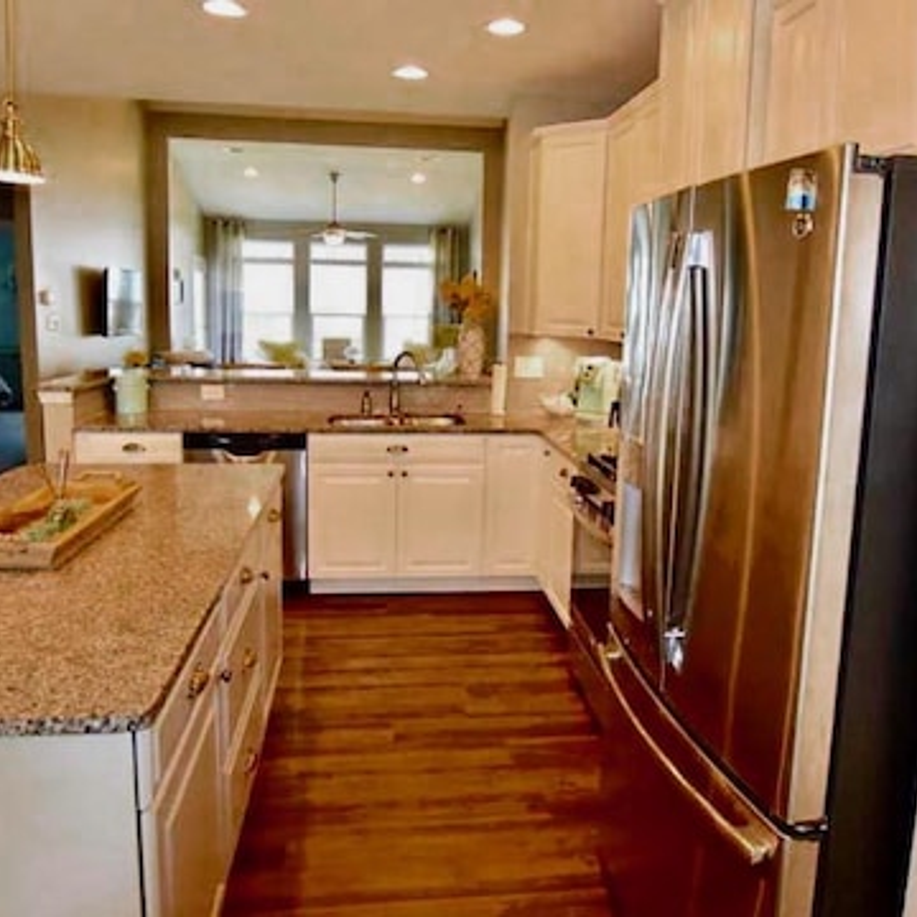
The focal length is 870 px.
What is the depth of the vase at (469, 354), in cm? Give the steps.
Edge pixels: (474, 323), (467, 378)
Physical size ≈ 30.8 cm
Apparent size = √((474 - 467)² + (378 - 323)²) = 55 px
Distance from the camera = focal length × physical size / apparent size = 870 × 30.8 / 55 = 487.2 cm
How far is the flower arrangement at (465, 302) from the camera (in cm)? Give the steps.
Edge pixels: (441, 297), (495, 297)
Physical size ≈ 29.0 cm
Apparent size = 495 - 441 = 54 px
Distance from the camera = focal length × physical size / apparent size = 870 × 29.0 / 54 = 467.2 cm
